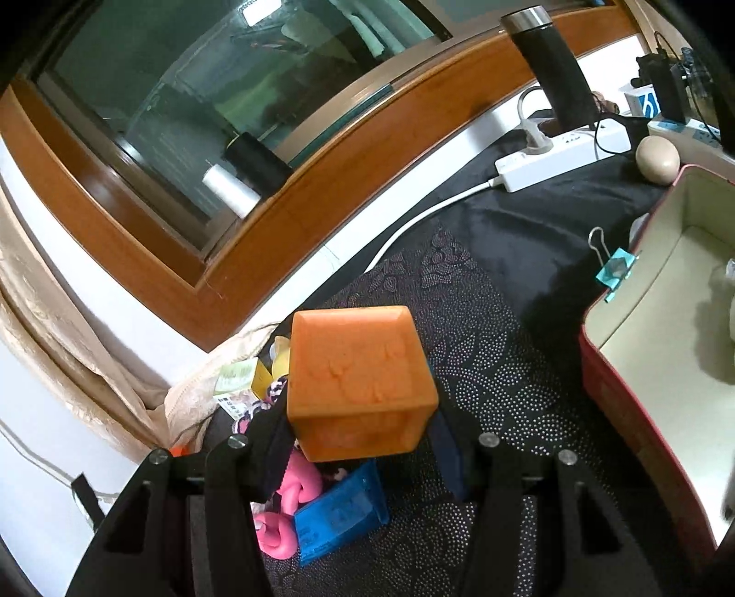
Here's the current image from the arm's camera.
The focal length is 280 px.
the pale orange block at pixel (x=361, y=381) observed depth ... 0.101 m
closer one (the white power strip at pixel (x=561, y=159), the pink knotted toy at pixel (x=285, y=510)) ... the pink knotted toy
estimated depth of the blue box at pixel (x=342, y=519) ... 0.152 m
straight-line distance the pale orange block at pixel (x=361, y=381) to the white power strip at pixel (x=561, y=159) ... 0.319 m
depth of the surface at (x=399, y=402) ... 0.095 m
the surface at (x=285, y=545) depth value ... 0.154 m
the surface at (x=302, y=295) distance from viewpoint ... 0.491 m
